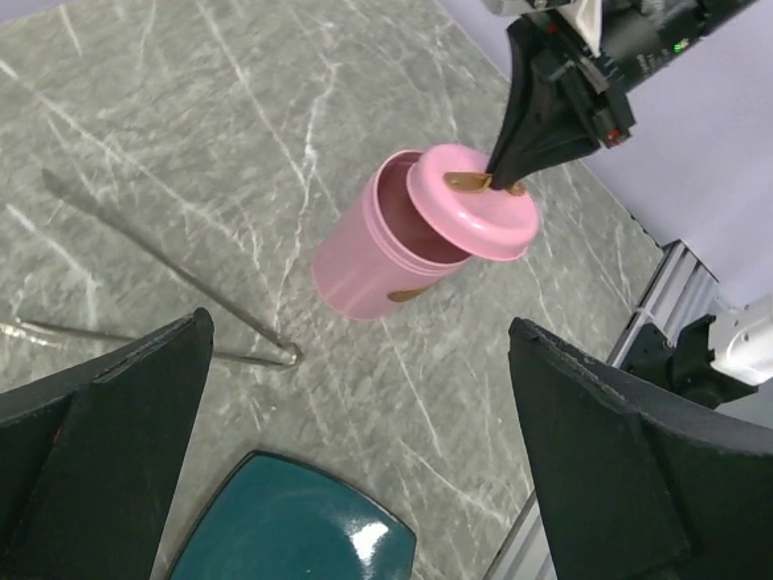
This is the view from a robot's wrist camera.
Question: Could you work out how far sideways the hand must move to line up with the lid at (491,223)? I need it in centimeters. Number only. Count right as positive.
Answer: +8.3

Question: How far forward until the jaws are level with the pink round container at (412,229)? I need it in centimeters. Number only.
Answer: 19.3

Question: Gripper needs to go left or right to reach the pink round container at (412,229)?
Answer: right

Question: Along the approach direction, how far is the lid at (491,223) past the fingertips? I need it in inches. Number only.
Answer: 6.9

